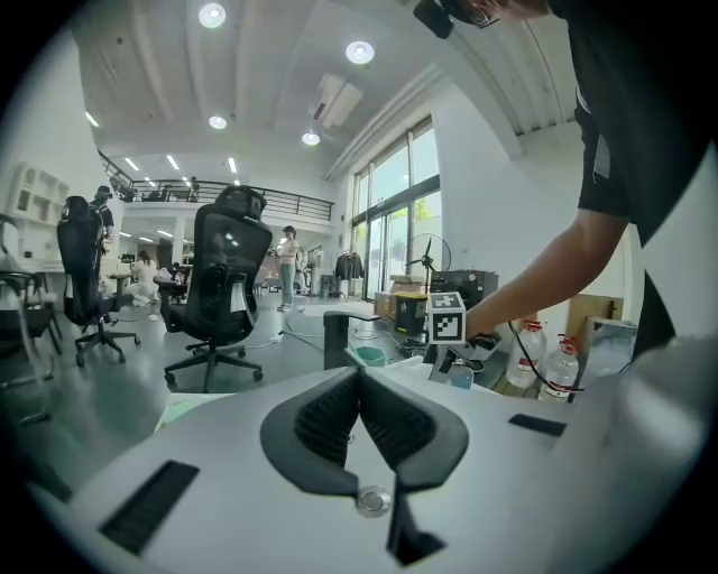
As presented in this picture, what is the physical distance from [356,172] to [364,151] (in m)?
1.032

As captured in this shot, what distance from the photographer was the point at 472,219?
214.0 cm

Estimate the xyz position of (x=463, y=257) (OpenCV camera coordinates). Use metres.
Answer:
(1.607, -0.425, 2.302)

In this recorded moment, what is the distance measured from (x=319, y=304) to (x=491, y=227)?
3943 millimetres

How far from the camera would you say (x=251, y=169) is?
4787 millimetres

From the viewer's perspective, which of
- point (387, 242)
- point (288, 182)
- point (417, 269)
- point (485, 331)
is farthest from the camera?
point (288, 182)

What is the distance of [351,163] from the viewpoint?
5.222 meters

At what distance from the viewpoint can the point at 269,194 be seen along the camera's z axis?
523.4 cm

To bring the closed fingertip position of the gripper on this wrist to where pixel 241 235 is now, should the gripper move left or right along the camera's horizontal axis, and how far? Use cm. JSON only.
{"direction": "left", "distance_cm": 64.0}

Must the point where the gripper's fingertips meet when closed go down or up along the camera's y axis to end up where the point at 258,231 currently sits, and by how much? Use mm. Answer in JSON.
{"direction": "up", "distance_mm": 377}

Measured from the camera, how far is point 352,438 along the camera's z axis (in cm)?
21.4

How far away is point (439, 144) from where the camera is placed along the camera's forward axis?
2460 millimetres

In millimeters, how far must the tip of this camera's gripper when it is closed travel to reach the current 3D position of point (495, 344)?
318

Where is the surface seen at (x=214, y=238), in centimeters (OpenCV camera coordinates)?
(-68.7, -22.8, 66.3)

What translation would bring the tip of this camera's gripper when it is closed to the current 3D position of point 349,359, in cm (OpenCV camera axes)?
(-2.0, 6.2, 14.3)

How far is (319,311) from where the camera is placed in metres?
3.473

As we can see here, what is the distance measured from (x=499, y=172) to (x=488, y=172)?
172 millimetres

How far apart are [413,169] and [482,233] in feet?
8.208

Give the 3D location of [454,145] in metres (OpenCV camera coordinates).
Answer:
(1.689, -2.435, 2.199)

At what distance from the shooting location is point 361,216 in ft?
17.454

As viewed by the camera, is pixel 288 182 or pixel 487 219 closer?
pixel 487 219

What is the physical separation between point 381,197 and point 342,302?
3.233 meters

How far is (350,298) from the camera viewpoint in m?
5.611

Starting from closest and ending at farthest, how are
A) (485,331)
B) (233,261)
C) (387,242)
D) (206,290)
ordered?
(485,331)
(206,290)
(233,261)
(387,242)

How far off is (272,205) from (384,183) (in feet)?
12.769

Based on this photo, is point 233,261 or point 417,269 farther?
point 417,269

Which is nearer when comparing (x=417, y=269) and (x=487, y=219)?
(x=487, y=219)
